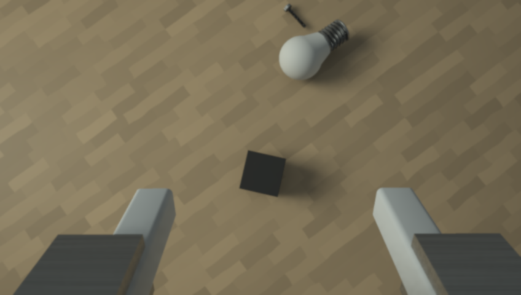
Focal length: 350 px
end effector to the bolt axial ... 32 centimeters.
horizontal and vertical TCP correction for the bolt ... 3 centimeters right, 3 centimeters up.
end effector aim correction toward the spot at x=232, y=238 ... 4 centimeters left, 19 centimeters down.
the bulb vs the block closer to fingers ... The block.
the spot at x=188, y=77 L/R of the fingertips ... Left.
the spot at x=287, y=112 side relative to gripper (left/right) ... Right.
